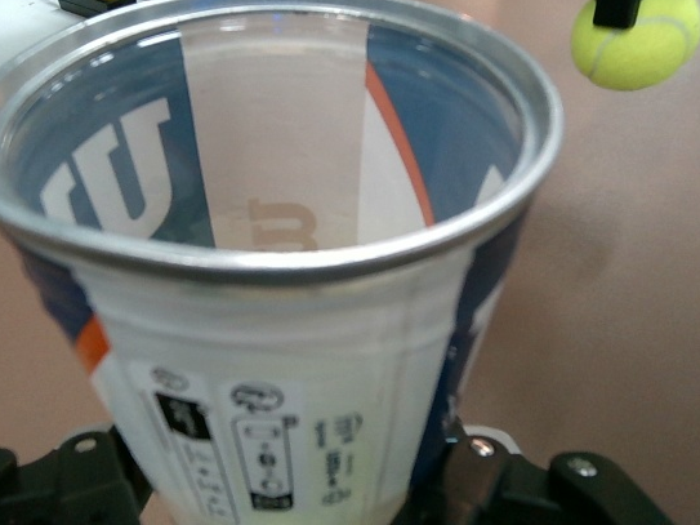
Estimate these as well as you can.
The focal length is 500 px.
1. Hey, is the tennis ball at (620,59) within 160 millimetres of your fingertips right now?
Nope.
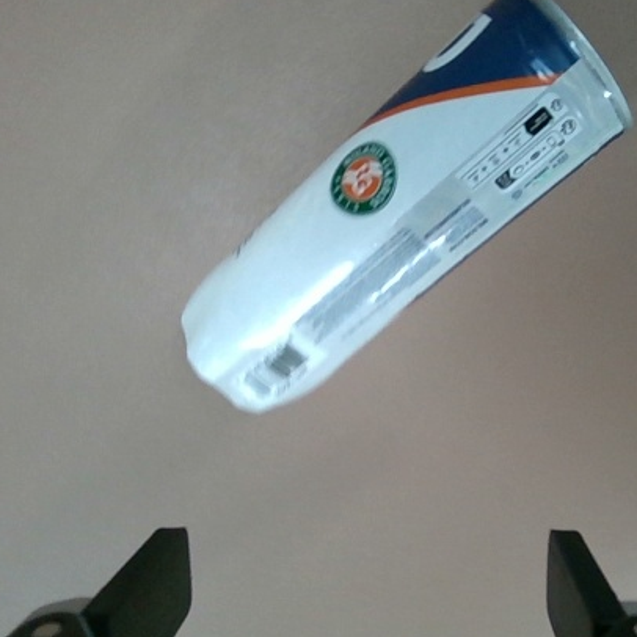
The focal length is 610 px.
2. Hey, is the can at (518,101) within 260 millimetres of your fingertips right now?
Yep.
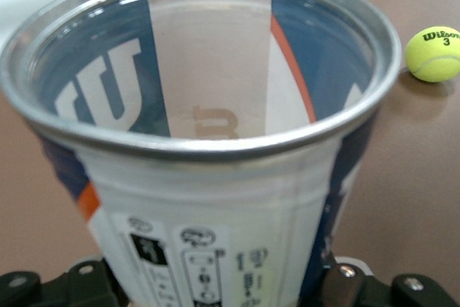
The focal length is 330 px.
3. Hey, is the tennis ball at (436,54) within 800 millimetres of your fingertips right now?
Yep.
